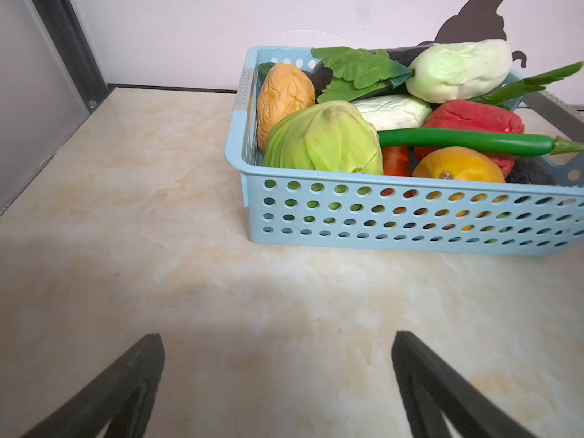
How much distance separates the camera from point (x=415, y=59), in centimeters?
Maybe 23.3 centimeters.
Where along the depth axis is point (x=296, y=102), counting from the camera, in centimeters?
It's roughly 23.4 centimeters from the lens.
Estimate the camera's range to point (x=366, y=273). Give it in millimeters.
Somewhere near 203 millimeters.
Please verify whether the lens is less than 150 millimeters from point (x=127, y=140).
no
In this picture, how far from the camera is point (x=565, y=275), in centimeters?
The camera is 22.6 centimeters from point (x=565, y=275).
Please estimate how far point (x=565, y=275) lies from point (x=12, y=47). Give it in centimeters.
Roughly 60.3 centimeters.
